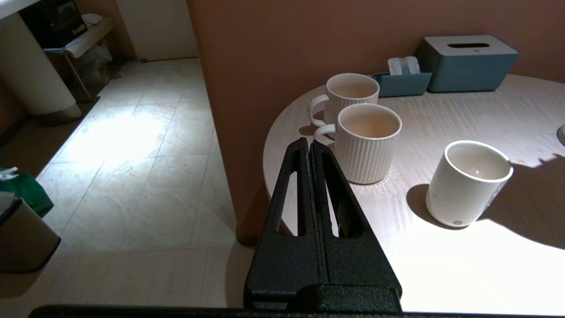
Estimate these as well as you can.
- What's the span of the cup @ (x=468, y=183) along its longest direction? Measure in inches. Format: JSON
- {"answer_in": 4.7}
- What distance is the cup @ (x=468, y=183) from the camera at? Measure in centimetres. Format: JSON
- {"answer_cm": 32.8}
